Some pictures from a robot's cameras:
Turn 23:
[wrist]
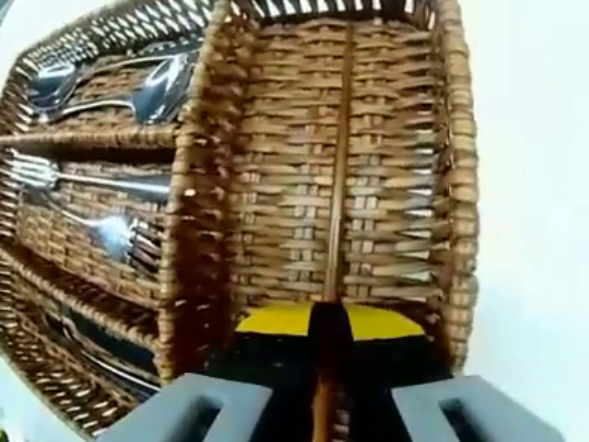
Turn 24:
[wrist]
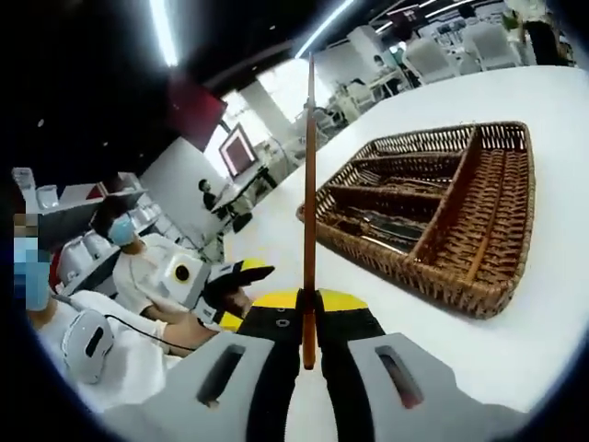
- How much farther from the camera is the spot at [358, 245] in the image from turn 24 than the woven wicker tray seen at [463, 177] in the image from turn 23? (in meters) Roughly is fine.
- 0.12m.
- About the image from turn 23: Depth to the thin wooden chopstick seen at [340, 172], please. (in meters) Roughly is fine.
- 0.13m.
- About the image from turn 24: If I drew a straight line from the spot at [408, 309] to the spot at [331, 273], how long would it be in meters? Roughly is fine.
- 0.13m.
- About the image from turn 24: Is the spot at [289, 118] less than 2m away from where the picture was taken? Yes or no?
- No.
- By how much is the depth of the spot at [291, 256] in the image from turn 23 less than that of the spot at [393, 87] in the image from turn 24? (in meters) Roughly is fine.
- 2.81m.
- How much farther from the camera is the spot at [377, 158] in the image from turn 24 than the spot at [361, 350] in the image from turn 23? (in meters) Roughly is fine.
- 0.24m.
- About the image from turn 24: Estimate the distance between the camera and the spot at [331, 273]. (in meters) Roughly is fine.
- 0.26m.
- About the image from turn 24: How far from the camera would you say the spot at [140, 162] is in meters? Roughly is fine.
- 2.86m.
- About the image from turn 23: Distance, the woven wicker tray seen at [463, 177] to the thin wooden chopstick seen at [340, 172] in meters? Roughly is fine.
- 0.06m.
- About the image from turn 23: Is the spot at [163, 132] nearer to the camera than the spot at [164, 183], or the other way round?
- The spot at [163, 132].
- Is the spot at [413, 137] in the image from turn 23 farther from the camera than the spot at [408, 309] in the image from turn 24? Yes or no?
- No.
